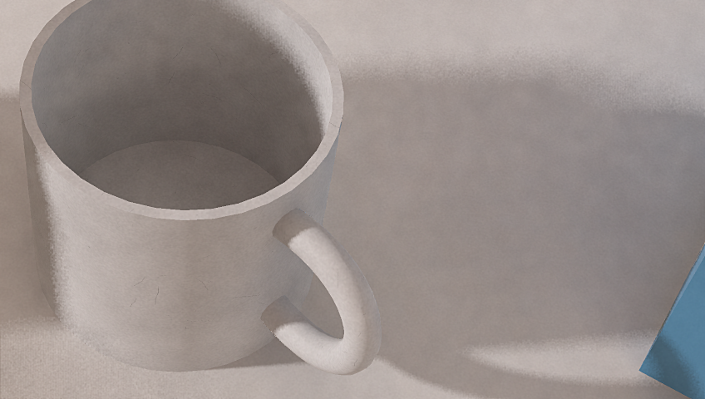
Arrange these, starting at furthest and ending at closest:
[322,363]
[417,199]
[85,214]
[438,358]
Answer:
[417,199], [438,358], [322,363], [85,214]

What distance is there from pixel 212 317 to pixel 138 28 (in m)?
0.087

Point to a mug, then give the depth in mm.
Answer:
(189, 146), 459 mm

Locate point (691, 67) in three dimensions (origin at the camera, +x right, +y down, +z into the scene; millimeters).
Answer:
(120, -47, 511)

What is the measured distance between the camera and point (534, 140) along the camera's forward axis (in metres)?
0.483

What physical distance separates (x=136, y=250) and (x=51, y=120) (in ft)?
0.206

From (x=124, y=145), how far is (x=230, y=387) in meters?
0.089

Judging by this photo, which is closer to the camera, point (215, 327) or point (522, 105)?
point (215, 327)

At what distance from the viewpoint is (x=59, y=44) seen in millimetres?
392

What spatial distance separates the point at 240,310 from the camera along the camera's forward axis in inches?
15.64

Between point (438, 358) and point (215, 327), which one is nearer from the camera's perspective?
point (215, 327)

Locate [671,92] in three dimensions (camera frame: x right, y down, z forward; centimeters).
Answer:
(11.1, -3.7, 50.3)

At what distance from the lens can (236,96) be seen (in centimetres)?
43.7

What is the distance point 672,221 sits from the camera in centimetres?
47.0

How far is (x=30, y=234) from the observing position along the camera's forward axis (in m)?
0.437

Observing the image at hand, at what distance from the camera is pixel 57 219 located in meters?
0.375

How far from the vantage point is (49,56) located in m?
0.389

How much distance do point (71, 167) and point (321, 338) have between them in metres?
0.100
